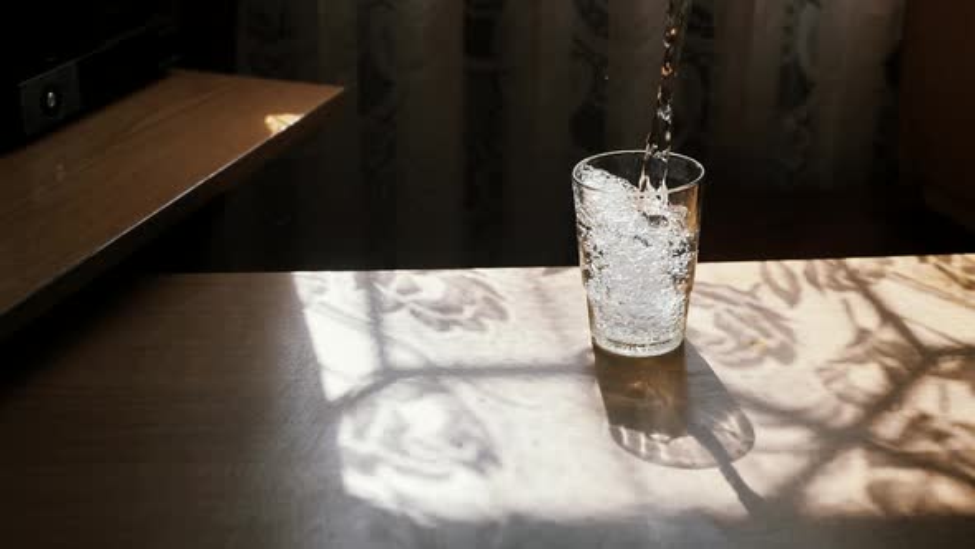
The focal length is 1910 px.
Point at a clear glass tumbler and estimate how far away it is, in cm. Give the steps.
Position in the image: (637, 250)
Edge pixels: (633, 151), (642, 356)
Span in pixels = sqrt((642 - 633)^2 + (356 - 151)^2) = 205 px
Actual span: about 12.4 cm
Depth = focal length * actual span / span in pixels = 1910 * 12.4 / 205 = 115.5 cm
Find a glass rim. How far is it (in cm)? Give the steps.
Position in the image: (640, 152)
Edge pixels: (574, 166), (706, 172)
Span in pixels = sqrt((706 - 574)^2 + (172 - 166)^2) = 132 px
Actual span: about 8.0 cm
Depth = focal length * actual span / span in pixels = 1910 * 8.0 / 132 = 115.8 cm
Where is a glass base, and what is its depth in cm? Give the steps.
Position in the image: (637, 348)
Edge pixels: (594, 343), (676, 348)
Span in pixels = sqrt((676 - 594)^2 + (348 - 343)^2) = 82 px
Actual span: about 5.1 cm
Depth = focal length * actual span / span in pixels = 1910 * 5.1 / 82 = 118.8 cm
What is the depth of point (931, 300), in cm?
126.0
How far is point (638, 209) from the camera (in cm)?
115.2
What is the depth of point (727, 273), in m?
1.307
